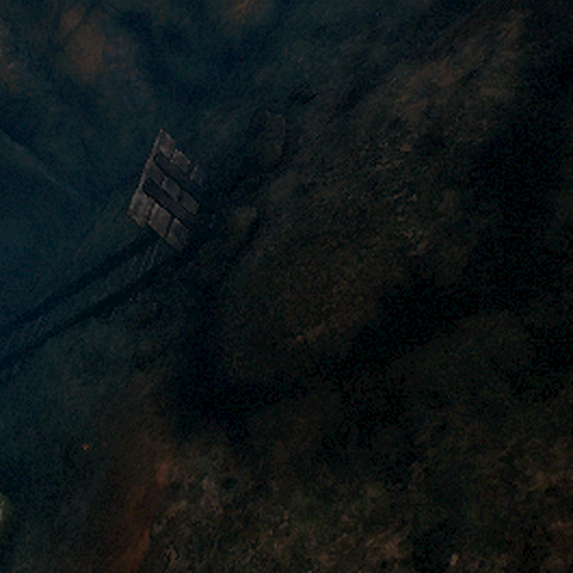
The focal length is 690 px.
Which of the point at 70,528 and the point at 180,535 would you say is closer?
the point at 180,535

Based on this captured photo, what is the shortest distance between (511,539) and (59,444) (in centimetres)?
398

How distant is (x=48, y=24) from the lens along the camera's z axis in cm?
908

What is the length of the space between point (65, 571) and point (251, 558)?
1728 mm

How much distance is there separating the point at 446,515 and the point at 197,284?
123 inches

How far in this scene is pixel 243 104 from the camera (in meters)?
7.55

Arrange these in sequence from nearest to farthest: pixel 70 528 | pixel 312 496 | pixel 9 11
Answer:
pixel 312 496 < pixel 70 528 < pixel 9 11

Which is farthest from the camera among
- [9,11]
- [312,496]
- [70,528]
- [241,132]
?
[9,11]

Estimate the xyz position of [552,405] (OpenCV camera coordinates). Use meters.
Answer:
(1.02, 0.47, 2.87)

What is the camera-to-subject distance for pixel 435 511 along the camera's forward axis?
2.90m

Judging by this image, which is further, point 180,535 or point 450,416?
point 180,535

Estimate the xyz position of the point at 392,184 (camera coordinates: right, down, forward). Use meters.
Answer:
(0.61, -0.61, 4.37)

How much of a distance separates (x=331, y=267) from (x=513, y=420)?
1.62 meters

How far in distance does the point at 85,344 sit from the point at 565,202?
4.59 m

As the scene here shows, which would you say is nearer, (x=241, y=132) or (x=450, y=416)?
(x=450, y=416)

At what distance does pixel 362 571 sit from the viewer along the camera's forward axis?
292 cm

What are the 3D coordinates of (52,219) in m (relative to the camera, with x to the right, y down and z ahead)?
(-3.55, -1.00, 10.07)

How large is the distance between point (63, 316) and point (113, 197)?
2.01 m

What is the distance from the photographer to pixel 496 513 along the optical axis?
2723 mm

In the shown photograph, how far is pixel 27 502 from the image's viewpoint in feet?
17.8

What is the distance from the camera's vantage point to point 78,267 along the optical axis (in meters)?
8.29

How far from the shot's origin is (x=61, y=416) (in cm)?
577

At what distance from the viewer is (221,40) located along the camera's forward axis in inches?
338
